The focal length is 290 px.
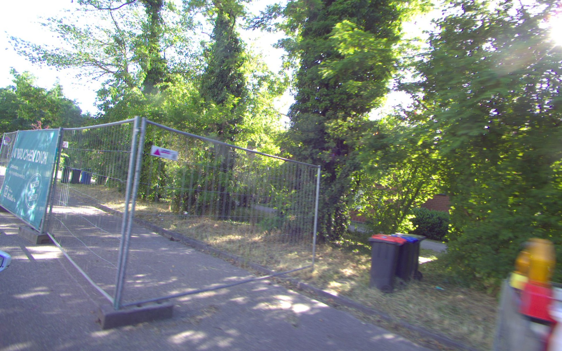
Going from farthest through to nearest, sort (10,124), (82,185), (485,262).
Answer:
1. (10,124)
2. (82,185)
3. (485,262)

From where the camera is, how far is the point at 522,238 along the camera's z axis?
14.5 ft

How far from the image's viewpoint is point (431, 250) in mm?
11649

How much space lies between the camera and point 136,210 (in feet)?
33.2

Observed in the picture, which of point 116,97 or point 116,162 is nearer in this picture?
point 116,97

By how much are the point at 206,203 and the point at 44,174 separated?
532 centimetres

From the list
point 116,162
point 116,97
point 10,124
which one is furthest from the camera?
point 10,124

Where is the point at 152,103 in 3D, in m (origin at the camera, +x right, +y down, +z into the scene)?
(-5.01, -2.97, 11.13)

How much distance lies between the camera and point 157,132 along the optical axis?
10.9 meters

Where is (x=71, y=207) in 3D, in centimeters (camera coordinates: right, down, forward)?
(-700, 78, 959)

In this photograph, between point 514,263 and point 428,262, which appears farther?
point 428,262

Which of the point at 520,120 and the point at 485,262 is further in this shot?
the point at 485,262

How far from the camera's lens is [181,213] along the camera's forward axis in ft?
34.3

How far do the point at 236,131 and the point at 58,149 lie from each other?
4.72 metres

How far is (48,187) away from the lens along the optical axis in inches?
202

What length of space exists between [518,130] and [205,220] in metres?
8.04

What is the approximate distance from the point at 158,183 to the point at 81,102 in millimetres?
39527

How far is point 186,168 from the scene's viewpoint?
31.2 feet

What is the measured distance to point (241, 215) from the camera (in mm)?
12798

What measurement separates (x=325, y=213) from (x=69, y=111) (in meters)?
15.3

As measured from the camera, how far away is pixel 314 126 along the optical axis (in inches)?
273

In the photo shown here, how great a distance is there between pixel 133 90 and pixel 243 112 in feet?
18.5

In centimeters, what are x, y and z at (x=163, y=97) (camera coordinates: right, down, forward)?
(-443, -309, 1077)
